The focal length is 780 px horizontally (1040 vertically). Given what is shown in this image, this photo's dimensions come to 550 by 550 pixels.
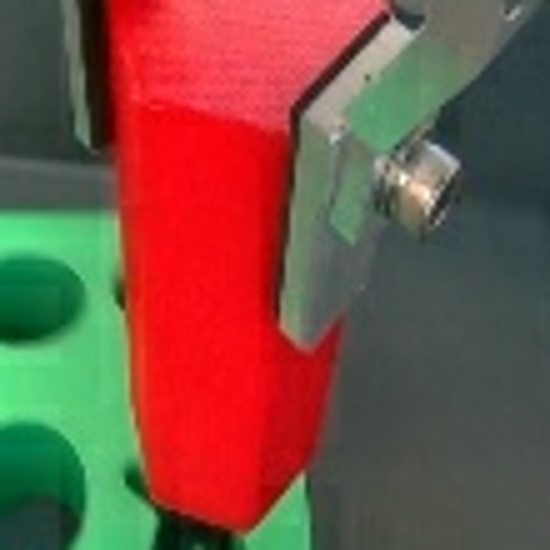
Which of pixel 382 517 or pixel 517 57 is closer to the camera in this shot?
pixel 382 517

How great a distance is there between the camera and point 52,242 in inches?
13.45

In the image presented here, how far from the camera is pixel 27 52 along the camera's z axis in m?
0.40

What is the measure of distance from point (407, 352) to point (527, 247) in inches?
3.73

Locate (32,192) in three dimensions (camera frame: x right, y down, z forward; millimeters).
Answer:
(-133, -34, 420)

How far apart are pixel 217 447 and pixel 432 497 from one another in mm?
230

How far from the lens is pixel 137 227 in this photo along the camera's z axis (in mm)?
134

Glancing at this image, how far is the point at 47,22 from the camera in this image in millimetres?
394

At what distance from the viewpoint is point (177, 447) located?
0.16 metres

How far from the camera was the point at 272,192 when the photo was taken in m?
0.12

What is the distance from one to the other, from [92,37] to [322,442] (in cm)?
25.7

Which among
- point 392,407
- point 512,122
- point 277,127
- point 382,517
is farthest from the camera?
point 512,122

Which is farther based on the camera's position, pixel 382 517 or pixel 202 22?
pixel 382 517

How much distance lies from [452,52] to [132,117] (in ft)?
0.16

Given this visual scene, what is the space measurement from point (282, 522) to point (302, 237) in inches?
7.41

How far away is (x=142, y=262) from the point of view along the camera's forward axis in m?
0.14

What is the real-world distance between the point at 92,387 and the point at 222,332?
183mm

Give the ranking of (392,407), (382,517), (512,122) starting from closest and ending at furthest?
(382,517) < (392,407) < (512,122)

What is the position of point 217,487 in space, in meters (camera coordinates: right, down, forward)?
(-0.013, 0.035, 0.167)

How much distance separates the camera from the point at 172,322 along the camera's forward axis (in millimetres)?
142

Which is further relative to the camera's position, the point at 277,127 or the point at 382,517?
the point at 382,517

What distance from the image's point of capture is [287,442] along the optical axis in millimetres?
166

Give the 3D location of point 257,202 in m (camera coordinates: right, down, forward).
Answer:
(-0.003, -0.008, 0.124)
